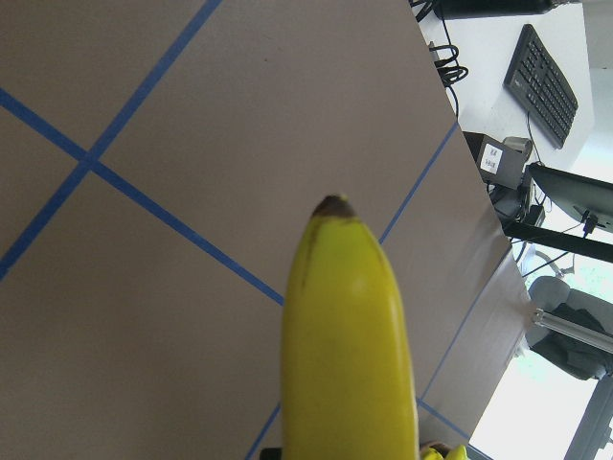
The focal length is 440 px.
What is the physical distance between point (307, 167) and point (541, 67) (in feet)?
2.778

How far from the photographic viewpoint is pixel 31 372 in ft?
1.242

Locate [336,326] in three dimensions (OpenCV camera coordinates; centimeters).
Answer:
(0.8, 2.6, 12.1)

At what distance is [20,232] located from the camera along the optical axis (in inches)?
13.56

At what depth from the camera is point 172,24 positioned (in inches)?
14.92

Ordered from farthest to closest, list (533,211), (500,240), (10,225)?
(533,211), (500,240), (10,225)

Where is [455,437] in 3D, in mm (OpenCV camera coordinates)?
(370, 511, 1102)

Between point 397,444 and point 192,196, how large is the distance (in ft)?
1.175

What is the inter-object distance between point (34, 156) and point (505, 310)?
106.2cm

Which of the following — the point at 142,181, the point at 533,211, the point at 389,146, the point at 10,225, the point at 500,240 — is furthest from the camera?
the point at 533,211

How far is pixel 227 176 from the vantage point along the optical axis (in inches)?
17.97

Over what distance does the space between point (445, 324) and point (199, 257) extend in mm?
602

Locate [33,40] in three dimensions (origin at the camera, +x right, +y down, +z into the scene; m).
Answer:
(-0.196, -0.137, 0.317)

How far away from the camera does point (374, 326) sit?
12.2cm

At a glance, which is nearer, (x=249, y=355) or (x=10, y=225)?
(x=10, y=225)

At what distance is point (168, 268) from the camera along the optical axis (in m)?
0.440

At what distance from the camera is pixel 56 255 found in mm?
367

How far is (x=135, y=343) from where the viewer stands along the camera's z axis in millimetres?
439

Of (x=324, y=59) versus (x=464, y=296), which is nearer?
(x=324, y=59)

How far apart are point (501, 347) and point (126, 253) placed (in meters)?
1.036

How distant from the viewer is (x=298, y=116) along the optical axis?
0.497 meters

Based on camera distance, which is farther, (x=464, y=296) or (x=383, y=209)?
(x=464, y=296)

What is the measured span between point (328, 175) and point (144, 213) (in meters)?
0.235
